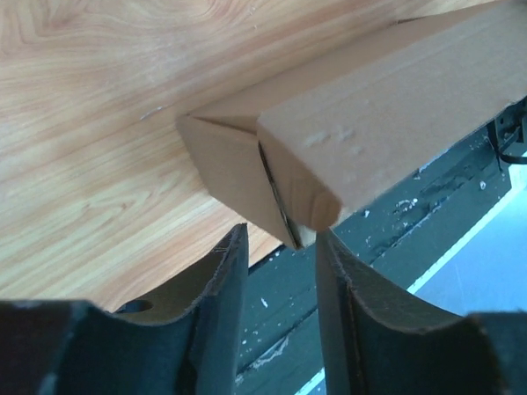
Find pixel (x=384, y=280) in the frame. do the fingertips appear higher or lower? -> Higher.
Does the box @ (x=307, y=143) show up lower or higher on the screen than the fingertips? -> Higher.
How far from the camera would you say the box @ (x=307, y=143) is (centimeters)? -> 13.0 centimetres.
